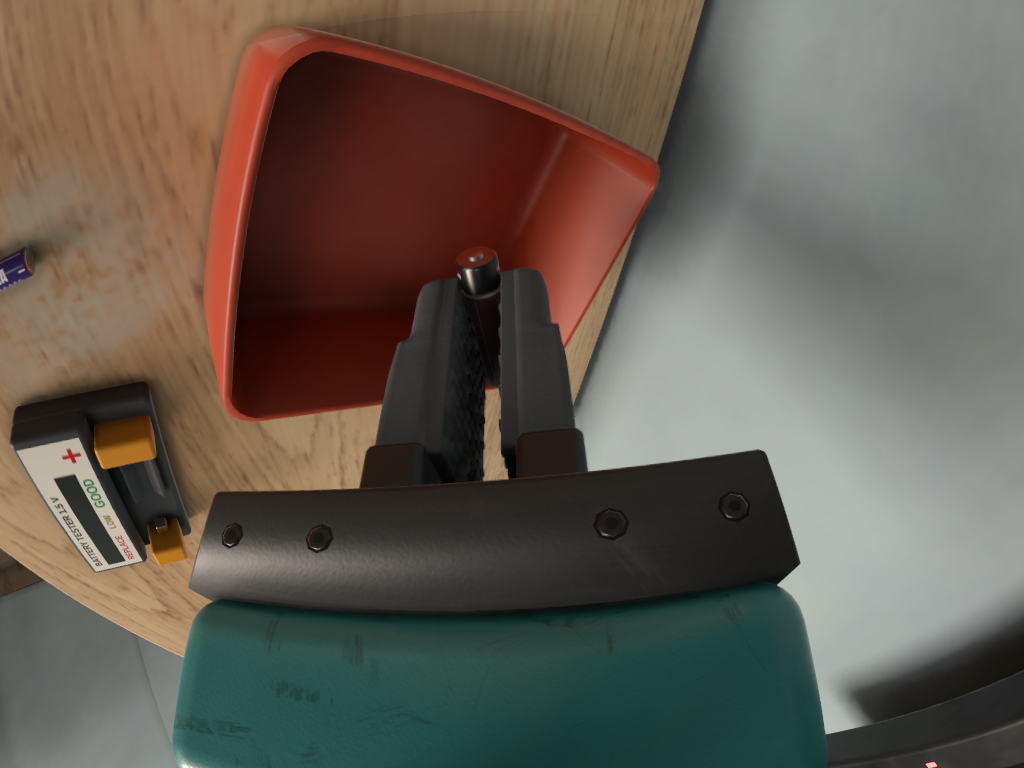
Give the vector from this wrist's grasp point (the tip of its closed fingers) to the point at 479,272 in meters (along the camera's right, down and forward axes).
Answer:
(-0.002, -0.011, -0.021)

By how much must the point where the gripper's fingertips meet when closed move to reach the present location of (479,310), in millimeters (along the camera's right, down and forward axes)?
(-3, -3, -12)

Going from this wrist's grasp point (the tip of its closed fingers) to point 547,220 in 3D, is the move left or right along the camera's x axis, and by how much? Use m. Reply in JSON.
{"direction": "right", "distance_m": 0.021}

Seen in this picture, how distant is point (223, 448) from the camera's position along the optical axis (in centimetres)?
20.7

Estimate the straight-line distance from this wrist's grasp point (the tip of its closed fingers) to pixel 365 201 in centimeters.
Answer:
8.0

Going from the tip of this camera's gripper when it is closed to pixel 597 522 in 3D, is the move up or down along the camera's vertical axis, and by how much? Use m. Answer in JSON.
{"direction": "down", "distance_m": 0.034}

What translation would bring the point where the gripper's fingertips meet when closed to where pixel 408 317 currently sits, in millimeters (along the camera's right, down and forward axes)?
(-41, -14, 78)

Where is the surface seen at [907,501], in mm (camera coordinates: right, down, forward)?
(208, 62, 184)

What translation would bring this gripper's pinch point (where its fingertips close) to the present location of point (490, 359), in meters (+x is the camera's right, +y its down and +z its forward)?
(-0.001, 0.009, 0.001)

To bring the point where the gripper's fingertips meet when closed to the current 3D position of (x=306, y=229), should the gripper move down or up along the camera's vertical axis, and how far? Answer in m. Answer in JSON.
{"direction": "up", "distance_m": 0.041}

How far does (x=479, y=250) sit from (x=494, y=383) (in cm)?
4.3

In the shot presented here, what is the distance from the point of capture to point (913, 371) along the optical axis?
168 mm

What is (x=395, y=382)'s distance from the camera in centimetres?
9.4

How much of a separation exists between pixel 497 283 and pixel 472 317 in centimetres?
1.2

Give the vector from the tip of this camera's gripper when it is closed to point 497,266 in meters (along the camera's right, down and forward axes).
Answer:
(0.002, -0.013, -0.018)

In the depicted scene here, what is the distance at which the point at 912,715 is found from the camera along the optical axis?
0.148m

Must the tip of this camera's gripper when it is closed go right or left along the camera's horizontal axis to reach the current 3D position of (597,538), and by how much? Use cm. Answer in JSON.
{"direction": "right", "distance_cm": 1.7}

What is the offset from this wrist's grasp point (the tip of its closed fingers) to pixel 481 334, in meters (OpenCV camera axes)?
(-0.003, 0.002, -0.006)

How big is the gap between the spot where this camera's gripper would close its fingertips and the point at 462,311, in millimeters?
16
